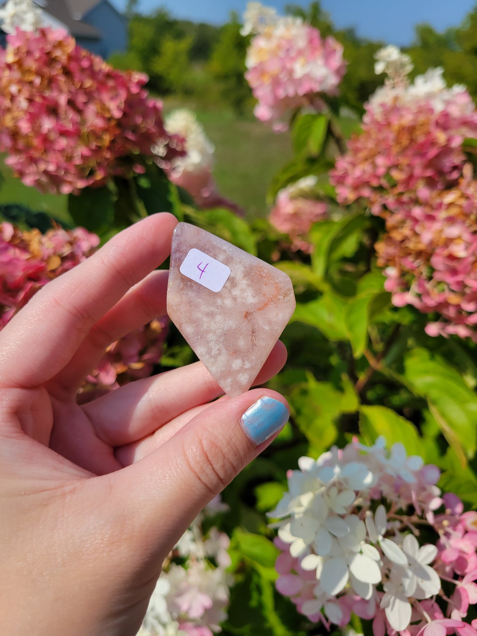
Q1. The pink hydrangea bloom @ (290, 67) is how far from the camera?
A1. 73.4 cm.

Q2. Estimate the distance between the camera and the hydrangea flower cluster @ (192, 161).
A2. 93.0 cm.

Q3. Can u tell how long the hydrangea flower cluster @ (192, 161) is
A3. 17.5 cm.

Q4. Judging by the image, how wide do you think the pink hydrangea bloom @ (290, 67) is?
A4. 14.6 cm.

